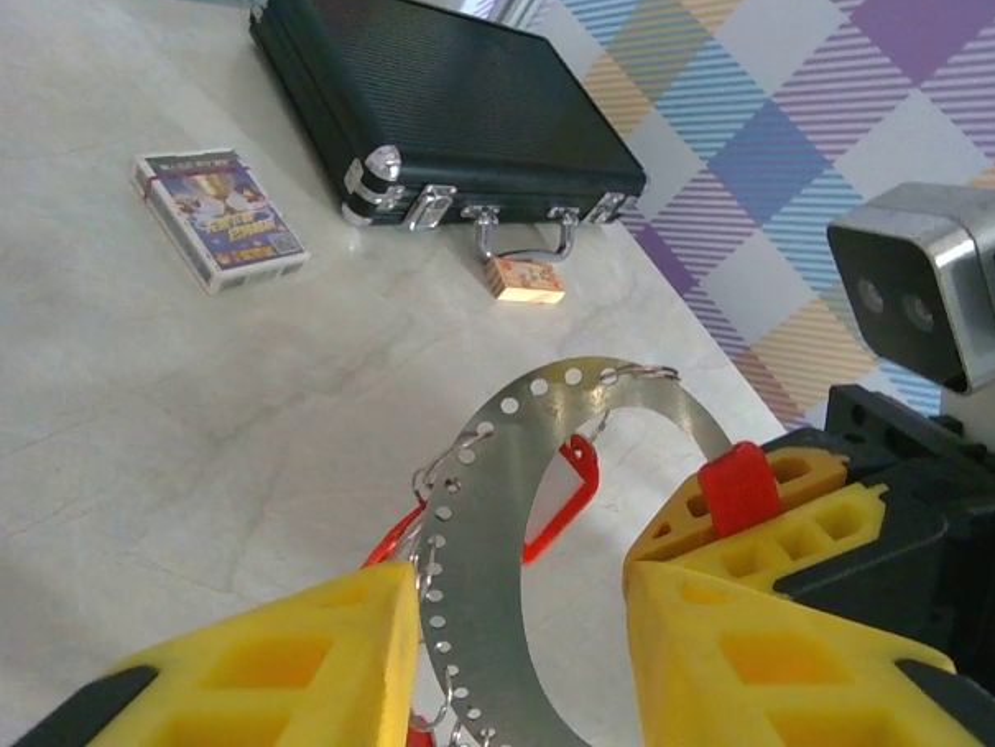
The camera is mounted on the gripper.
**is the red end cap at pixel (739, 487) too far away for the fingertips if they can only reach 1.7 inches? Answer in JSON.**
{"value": true}

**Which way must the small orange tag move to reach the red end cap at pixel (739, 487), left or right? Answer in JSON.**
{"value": "right"}

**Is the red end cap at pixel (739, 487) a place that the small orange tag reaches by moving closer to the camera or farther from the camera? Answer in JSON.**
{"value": "closer"}

